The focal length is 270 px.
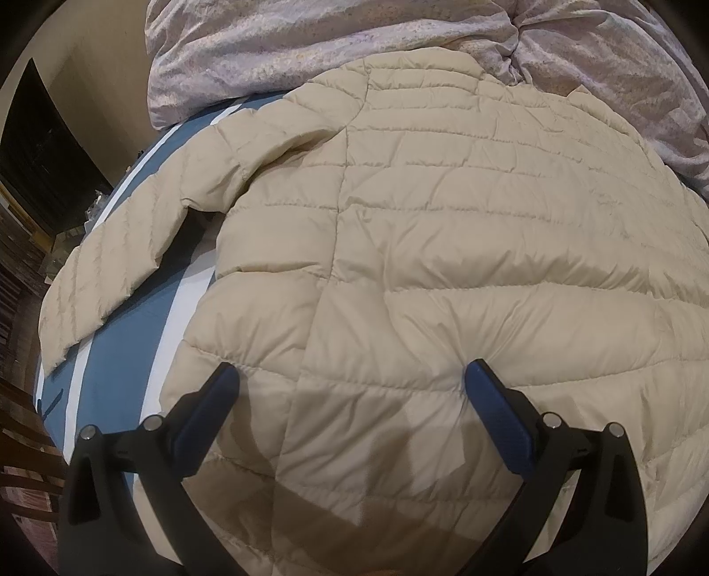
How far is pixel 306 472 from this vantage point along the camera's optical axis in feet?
0.28

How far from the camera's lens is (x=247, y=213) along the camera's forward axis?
14.6cm

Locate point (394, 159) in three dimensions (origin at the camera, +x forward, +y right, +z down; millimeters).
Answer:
(164, 27, -86)

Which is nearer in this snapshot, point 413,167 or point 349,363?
point 349,363

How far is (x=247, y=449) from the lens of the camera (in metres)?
0.09

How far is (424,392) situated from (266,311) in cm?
7.2

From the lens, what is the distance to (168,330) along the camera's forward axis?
149mm

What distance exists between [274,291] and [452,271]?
0.259ft

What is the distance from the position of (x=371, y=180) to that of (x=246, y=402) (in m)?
0.14

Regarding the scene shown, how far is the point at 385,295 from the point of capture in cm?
11.6

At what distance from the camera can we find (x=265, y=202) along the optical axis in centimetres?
14.9

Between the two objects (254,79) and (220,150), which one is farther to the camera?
(254,79)

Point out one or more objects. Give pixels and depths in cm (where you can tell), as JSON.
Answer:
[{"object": "dark cabinet", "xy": [40, 163]}, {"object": "lilac duvet", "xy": [354, 44]}, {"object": "cream quilted puffer jacket", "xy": [443, 247], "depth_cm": 12.0}]

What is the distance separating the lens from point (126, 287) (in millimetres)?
156

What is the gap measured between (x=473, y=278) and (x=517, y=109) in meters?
0.23

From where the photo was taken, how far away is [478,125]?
6.98 inches

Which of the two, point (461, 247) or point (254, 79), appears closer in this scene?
point (461, 247)

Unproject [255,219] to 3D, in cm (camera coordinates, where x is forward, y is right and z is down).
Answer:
(14.2, -5.5, -3.9)
